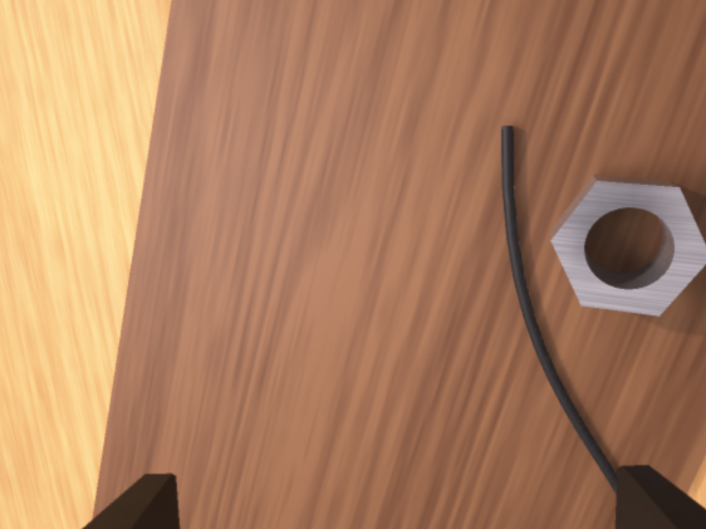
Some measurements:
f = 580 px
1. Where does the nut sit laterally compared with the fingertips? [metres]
right by 0.077
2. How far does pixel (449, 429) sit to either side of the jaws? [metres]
right by 0.023
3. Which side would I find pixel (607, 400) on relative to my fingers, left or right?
right
